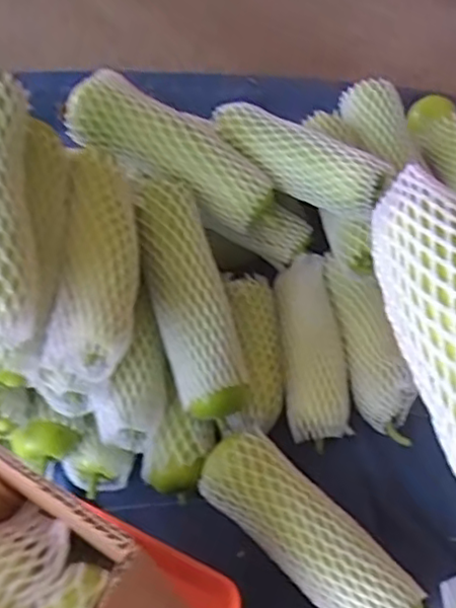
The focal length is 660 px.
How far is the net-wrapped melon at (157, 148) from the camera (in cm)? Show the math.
Opposite edges: (70, 92), (270, 203)
Real span ≈ 24.0 cm
Span in the image = √((270 - 70)² + (203 - 92)²) = 229 px
Distance from the camera = focal length × real span / span in the image = 660 × 24.0 / 229 = 69.2 cm
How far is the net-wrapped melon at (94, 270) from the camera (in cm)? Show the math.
Opposite edges: (108, 153), (74, 392)
Real span ≈ 21.9 cm
Span in the image = √((108 - 74)² + (392 - 153)²) = 241 px
Distance from the camera = focal length × real span / span in the image = 660 × 21.9 / 241 = 60.0 cm
